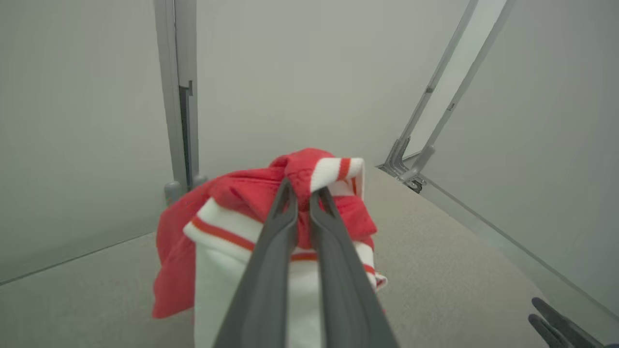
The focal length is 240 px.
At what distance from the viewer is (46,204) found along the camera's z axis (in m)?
0.45

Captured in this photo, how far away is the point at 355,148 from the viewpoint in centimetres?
96.4

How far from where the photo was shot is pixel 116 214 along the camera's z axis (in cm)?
54.7

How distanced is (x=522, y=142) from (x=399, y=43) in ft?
1.73

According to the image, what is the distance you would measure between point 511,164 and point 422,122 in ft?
1.24

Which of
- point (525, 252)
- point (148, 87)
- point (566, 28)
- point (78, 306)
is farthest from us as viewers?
point (525, 252)

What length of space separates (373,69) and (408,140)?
449 mm

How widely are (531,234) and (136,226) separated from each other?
4.056 ft

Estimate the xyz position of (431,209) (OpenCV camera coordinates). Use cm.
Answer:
(28.2, 9.6, 54.5)

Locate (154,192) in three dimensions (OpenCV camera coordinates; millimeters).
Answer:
(-374, 60, 576)

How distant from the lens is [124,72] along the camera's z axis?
41.4 cm

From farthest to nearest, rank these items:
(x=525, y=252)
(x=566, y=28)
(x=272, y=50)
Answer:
(x=525, y=252), (x=566, y=28), (x=272, y=50)

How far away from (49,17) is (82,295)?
15.47 inches

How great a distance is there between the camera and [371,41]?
0.70m

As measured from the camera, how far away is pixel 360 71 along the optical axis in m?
0.75

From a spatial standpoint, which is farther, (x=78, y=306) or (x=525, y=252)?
(x=525, y=252)

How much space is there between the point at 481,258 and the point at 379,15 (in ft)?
2.16

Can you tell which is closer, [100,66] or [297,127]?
[100,66]

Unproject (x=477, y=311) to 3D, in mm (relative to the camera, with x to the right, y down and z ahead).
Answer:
(261, 224, 358)

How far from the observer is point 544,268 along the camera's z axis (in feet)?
2.58

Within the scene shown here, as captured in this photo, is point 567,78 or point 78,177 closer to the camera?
point 78,177

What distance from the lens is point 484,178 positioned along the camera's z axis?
2.914 feet

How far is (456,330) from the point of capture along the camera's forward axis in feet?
1.07
